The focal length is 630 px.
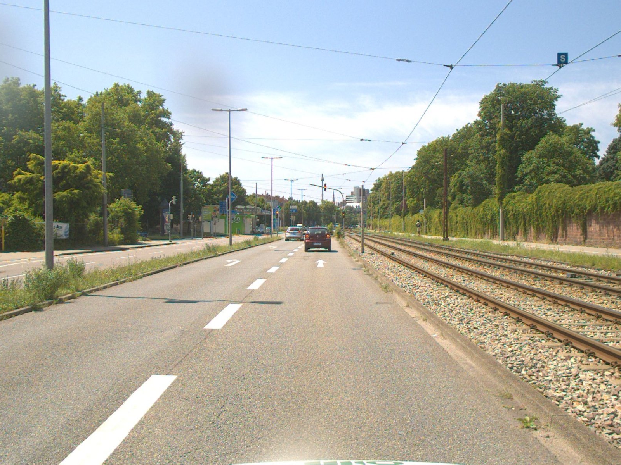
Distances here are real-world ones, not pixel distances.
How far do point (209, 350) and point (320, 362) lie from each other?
152 cm

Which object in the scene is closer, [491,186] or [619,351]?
[619,351]

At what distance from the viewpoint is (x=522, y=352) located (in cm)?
720

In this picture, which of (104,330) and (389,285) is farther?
(389,285)

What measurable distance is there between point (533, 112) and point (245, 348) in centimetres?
5751

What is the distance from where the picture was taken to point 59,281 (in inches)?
489

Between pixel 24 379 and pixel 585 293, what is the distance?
10.7 metres

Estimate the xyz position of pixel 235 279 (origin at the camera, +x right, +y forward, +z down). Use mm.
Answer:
(-2066, 17406, 1246)

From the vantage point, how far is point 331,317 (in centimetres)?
1004

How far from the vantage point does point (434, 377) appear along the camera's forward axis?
20.5 ft

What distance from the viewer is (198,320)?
32.2 ft

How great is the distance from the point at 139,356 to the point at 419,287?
8.88 metres

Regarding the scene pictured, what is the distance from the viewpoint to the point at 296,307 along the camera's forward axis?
11515 millimetres

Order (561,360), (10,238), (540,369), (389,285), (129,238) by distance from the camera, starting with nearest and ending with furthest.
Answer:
1. (540,369)
2. (561,360)
3. (389,285)
4. (10,238)
5. (129,238)

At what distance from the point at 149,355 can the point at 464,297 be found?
720cm

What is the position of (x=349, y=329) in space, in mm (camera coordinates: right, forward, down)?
(560, 9084, 1340)

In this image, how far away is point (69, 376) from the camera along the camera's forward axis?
248 inches

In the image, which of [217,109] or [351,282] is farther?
[217,109]

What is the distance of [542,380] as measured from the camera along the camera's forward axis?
5.94 metres

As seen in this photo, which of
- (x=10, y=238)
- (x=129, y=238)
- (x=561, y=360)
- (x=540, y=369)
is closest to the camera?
(x=540, y=369)

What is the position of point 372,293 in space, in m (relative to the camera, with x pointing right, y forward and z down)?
(1.37, 13.78, 1.28)

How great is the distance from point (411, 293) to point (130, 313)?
18.3 ft

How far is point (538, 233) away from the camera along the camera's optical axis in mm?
42583
